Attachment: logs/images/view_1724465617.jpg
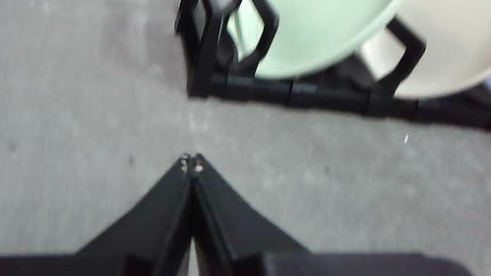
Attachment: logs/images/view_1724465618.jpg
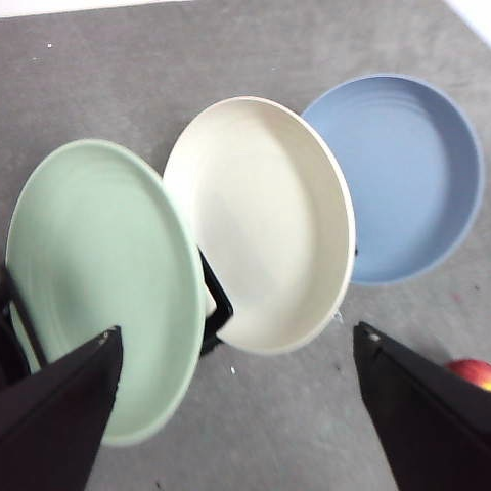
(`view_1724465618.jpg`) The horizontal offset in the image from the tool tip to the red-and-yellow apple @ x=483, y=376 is 21.9 centimeters right.
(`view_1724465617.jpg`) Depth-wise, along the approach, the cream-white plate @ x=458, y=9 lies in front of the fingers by 29.4 centimeters.
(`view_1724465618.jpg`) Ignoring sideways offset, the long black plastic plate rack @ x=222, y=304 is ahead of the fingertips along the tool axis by 21.7 centimeters.
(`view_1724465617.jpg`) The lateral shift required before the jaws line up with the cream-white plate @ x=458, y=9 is 24.5 centimeters right.
